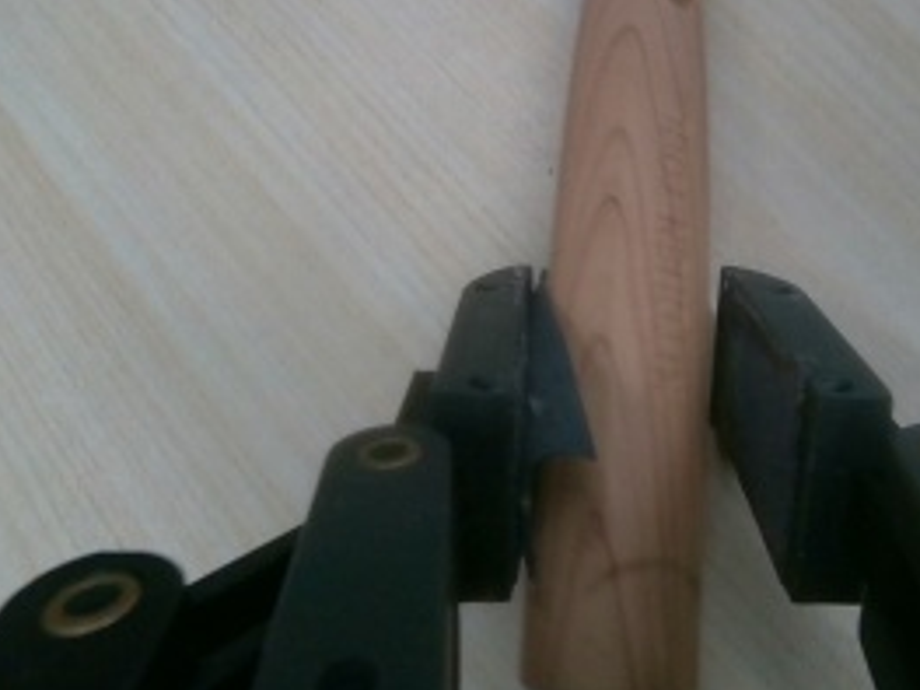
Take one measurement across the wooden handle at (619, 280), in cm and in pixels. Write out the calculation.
True span ≈ 1.9 cm
Opposite edges: (549, 277), (707, 284)
Apparent span = √((707 - 549)² + (284 - 277)²) = 158 px
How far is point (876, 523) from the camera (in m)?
0.070
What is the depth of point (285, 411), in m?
0.117
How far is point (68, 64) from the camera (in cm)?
13.3
